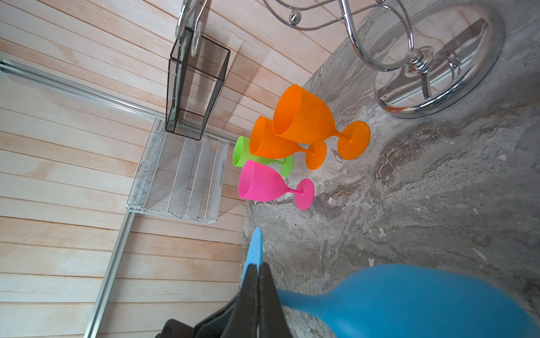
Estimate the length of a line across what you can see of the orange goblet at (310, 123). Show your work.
Physical span ≈ 18.4 cm
Edges: (277, 105), (362, 152)
Apparent span = √((362 - 277)² + (152 - 105)²) = 97 px
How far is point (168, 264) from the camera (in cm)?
70.6
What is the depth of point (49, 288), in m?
0.551
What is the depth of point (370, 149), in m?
0.343
